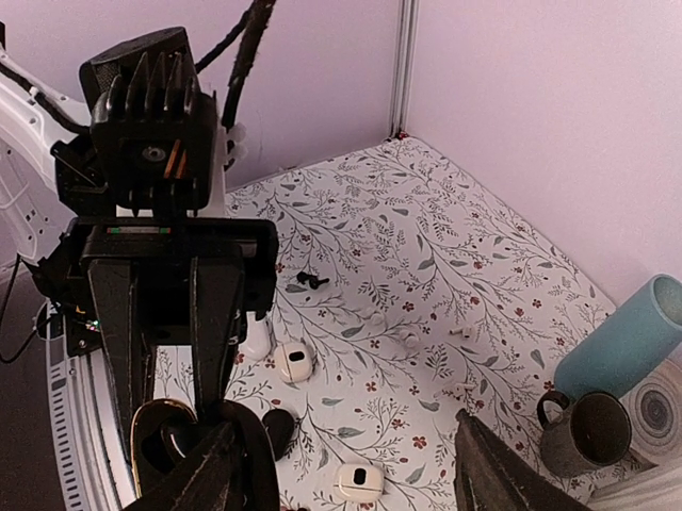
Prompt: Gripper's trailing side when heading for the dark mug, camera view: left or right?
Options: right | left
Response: left

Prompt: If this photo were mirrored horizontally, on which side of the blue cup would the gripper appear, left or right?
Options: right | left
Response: right

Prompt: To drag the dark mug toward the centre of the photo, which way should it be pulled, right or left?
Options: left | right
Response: left

